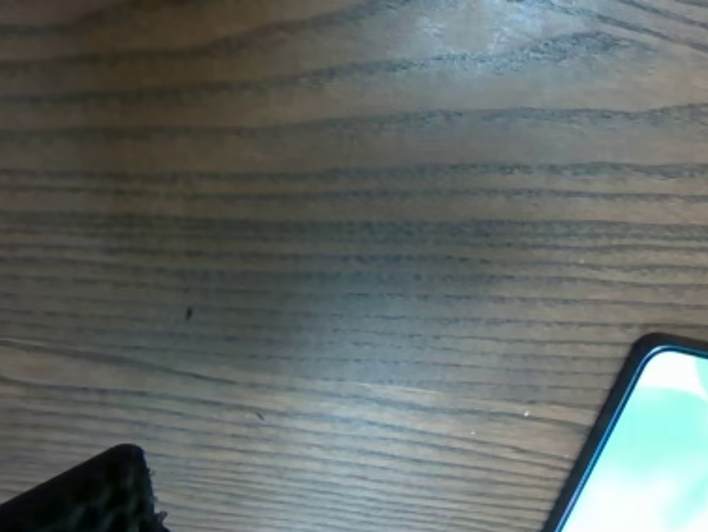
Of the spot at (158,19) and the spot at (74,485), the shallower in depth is the spot at (74,485).
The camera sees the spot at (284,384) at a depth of 20.0 centimeters.
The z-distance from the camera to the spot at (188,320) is 19.1 centimeters.
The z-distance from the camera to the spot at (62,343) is 19.4 centimeters.
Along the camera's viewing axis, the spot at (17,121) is 16.7 centimeters out.
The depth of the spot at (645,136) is 16.5 centimeters.
